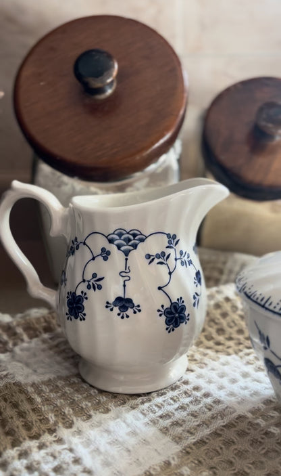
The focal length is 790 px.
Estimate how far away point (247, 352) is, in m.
0.43
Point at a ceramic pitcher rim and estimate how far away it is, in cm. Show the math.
Position in the image: (142, 195)
Endpoints: (73, 206), (225, 187)
Apparent size = sqrt((225 - 73)**2 + (206 - 187)**2) = 153 px
Real size ~ 8.1 cm
Distance = focal length * real size / apparent size = 790 * 8.1 / 153 = 41.8 cm
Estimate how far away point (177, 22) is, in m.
0.60
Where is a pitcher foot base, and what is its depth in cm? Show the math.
Position in the image: (133, 377)
Endpoints: (84, 378), (184, 372)
Apparent size = sqrt((184 - 84)**2 + (378 - 372)**2) = 100 px
Real size ~ 5.0 cm
Distance = focal length * real size / apparent size = 790 * 5.0 / 100 = 39.5 cm
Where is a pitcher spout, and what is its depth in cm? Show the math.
Position in the image: (202, 201)
Endpoints: (190, 237), (214, 181)
Apparent size = sqrt((214 - 190)**2 + (237 - 181)**2) = 61 px
Real size ~ 3.0 cm
Distance = focal length * real size / apparent size = 790 * 3.0 / 61 = 38.9 cm
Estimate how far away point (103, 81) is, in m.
0.46
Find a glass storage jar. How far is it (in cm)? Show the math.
Position in the image: (101, 111)
Endpoints: (57, 279), (121, 17)
Apparent size = sqrt((121 - 57)**2 + (279 - 17)**2) = 270 px
Real size ~ 15.9 cm
Distance = focal length * real size / apparent size = 790 * 15.9 / 270 = 46.5 cm
